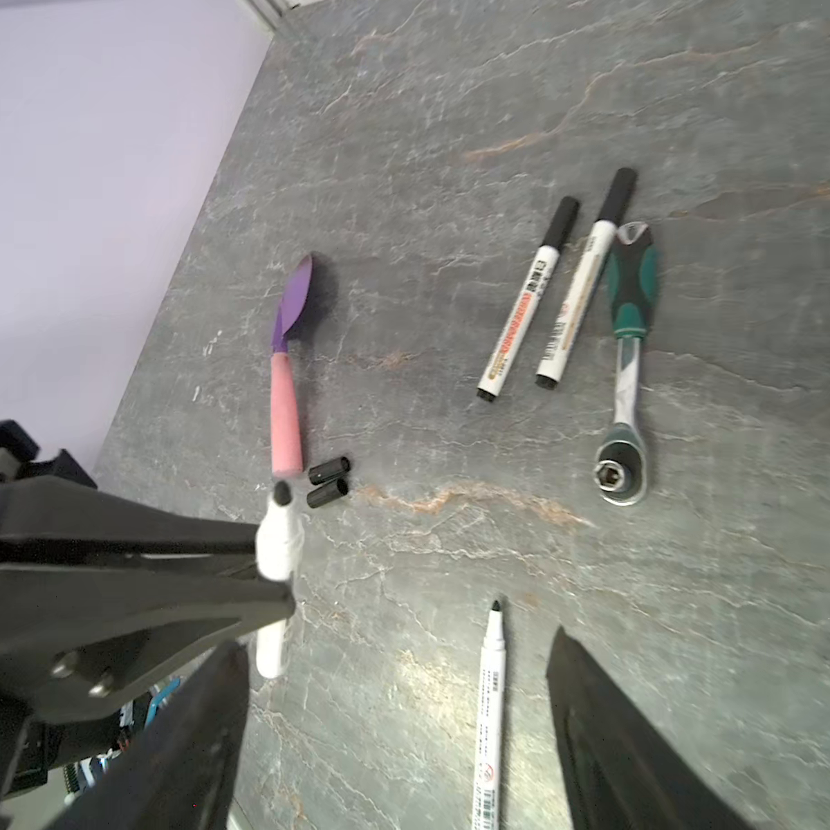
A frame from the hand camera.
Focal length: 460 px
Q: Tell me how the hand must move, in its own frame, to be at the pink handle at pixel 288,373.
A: Go 9.6 cm to the left, 7.2 cm down and 31.4 cm forward.
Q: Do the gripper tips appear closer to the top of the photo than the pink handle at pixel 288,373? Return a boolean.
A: False.
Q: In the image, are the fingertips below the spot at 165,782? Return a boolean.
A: False.
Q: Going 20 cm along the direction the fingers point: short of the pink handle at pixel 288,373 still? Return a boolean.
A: True
